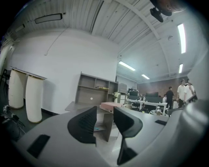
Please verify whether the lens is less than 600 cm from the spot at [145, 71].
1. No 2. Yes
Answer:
2
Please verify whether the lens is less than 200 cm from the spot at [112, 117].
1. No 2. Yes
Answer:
2
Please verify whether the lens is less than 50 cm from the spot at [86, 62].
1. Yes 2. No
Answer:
2
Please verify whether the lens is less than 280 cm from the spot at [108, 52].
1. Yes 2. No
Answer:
1
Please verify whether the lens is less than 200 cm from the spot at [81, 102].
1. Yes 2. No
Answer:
1
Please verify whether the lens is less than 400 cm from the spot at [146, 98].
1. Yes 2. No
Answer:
1
